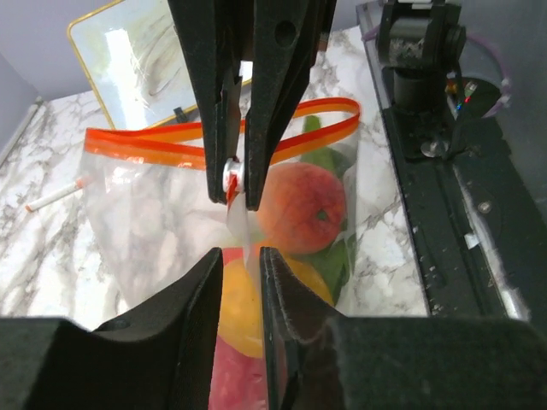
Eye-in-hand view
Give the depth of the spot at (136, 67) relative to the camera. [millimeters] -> 598 millimeters.
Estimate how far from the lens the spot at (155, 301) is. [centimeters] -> 9.0 centimeters.
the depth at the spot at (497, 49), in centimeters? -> 54.7 centimeters.
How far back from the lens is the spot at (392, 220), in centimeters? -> 41.7 centimeters.
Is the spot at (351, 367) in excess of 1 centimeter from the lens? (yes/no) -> Yes.
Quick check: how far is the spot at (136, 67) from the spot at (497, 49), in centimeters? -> 55.2 centimeters.
